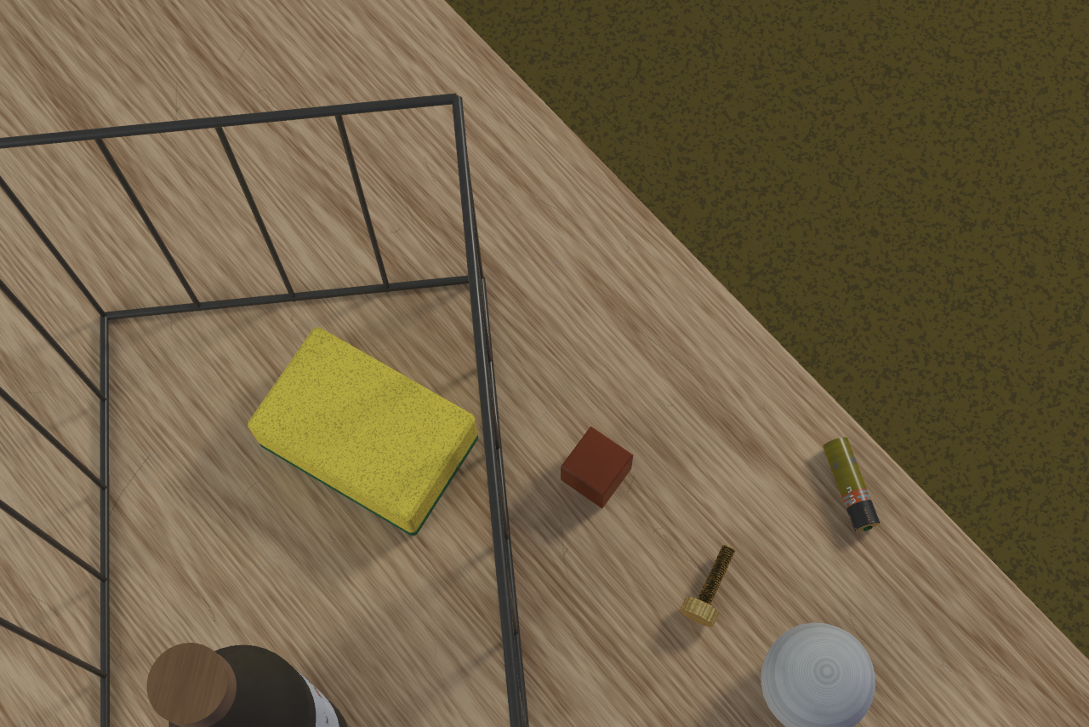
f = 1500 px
* **farthest of the spot at (852, 302) and the ball at (818, 678):** The spot at (852, 302)
* **the cube at (596, 466) ↔ the sponge at (364, 430) distance:** 12.5 cm
* **the battery at (851, 484) depth estimate:** 80.7 cm
* **z offset the spot at (927, 480) from the spot at (484, 68):** 86.8 cm
* **measured depth of the sponge at (364, 430):** 79.8 cm
* **estimated 3D distance, the ball at (818, 678) to the battery at (851, 484):** 12.1 cm
* **the cube at (596, 466)-the spot at (738, 224) closer to camera:** The cube at (596, 466)
